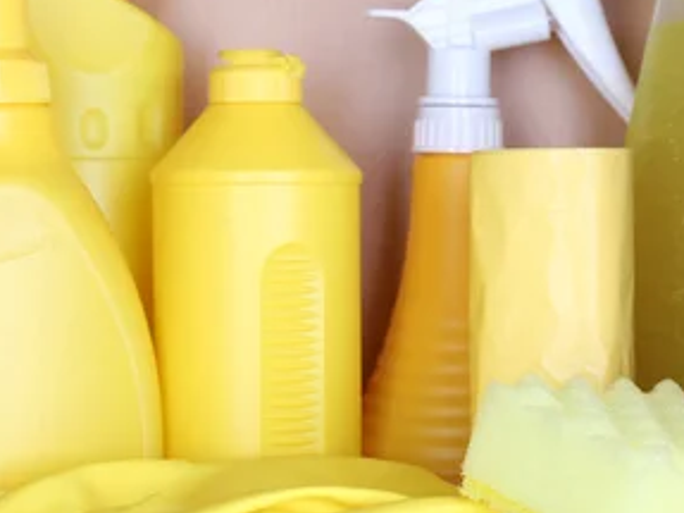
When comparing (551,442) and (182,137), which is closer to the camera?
(551,442)

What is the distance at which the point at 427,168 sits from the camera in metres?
0.86

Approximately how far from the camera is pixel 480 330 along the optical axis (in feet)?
2.57

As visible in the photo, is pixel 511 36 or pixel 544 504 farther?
pixel 511 36

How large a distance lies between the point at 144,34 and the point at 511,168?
194 millimetres

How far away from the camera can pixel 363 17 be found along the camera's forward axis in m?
0.93

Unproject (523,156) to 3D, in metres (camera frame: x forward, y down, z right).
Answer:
(0.76, -0.04, 0.07)

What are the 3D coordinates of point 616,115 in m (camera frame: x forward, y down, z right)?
(0.93, -0.07, 0.13)

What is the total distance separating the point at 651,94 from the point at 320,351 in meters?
0.19

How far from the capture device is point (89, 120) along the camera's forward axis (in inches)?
33.7

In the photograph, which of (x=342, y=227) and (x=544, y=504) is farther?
(x=342, y=227)

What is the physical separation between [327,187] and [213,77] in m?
0.07

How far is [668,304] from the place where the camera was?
2.76 feet

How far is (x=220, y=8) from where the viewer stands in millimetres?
933

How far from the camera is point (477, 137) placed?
0.86 meters

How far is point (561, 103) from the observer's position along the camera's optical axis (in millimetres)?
931

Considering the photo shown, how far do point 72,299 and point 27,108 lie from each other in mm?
79

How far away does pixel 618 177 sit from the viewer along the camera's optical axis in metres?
0.77

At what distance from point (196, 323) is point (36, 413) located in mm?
85

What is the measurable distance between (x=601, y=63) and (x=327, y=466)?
243mm

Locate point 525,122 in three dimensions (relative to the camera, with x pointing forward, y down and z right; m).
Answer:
(0.93, -0.06, 0.09)
